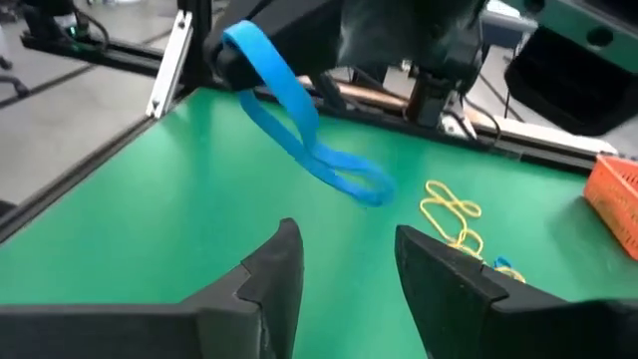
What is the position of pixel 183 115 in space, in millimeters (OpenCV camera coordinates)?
(-184, -86, 425)

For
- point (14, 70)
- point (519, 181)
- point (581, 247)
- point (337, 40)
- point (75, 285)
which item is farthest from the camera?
point (14, 70)

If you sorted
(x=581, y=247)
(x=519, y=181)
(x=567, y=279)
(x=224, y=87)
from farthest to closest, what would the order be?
(x=224, y=87)
(x=519, y=181)
(x=581, y=247)
(x=567, y=279)

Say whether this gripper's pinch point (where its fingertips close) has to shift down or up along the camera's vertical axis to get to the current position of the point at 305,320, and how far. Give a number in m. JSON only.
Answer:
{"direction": "down", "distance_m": 0.083}

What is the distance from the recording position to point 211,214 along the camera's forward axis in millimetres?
299

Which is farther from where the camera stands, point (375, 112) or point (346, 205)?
point (375, 112)

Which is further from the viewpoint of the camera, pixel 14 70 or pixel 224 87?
pixel 14 70

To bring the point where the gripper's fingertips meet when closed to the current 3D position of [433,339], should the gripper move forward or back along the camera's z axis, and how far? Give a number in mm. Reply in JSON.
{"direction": "back", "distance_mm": 26}

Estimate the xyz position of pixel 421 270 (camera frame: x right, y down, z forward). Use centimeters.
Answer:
(2.7, 2.5, 8.9)

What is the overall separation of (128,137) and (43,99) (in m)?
1.879

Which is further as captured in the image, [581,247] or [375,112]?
[375,112]

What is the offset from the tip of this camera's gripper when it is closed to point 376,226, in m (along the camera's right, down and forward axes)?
(0.042, 0.028, 0.218)

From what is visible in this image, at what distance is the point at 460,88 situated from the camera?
18.08 inches

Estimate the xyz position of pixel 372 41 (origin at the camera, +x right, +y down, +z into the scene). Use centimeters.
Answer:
(1.6, -4.5, 10.5)

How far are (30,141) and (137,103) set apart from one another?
0.549 metres

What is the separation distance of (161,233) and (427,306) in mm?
247

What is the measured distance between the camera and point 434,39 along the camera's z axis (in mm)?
112

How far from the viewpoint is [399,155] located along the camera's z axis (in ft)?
1.475

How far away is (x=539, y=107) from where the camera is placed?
11.6cm

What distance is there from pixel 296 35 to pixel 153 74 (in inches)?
19.54

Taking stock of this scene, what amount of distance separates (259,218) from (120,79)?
7.287 ft

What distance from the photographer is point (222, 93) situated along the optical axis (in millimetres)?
494

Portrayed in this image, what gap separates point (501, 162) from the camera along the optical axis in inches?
19.38

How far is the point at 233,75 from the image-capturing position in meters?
0.083

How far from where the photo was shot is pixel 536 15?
0.323ft

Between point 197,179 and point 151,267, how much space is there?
0.111 m

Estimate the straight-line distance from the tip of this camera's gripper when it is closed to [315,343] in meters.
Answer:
0.148
